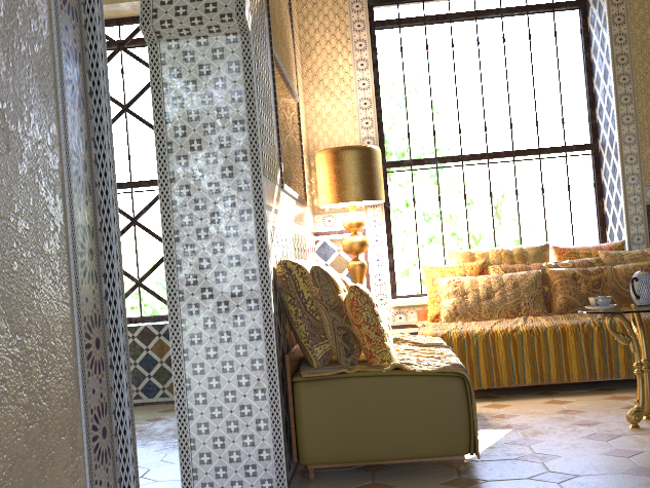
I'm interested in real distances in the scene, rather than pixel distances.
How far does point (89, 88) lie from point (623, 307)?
237 inches

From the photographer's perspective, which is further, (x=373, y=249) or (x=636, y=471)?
(x=373, y=249)

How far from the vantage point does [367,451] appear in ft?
20.7

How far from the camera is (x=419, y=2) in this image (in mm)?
12326

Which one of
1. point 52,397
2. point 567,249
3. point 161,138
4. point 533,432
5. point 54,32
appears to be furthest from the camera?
point 567,249

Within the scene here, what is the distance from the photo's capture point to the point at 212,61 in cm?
605

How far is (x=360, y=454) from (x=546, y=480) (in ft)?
4.10

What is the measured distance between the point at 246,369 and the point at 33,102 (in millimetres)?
4065

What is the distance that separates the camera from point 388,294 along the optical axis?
1093 cm

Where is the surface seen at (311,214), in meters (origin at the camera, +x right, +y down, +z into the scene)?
(-0.16, -0.35, 10.70)

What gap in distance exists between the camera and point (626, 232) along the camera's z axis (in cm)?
1078

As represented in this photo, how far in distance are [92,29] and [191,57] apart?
3.57m

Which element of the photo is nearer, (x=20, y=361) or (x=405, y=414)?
(x=20, y=361)

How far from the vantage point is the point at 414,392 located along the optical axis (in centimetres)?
629

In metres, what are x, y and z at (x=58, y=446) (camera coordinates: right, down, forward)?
(-0.61, 0.46, 2.07)

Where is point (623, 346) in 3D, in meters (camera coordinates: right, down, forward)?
(3.07, 1.06, 9.43)

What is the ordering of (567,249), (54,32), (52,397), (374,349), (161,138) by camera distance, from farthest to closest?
(567,249) → (374,349) → (161,138) → (54,32) → (52,397)

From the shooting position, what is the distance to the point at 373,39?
12.0 m

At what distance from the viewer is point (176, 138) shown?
6054 mm

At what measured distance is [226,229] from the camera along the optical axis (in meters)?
6.02

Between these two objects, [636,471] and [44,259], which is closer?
[44,259]

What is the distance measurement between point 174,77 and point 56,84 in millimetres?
3877

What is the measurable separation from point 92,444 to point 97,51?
3.55 ft
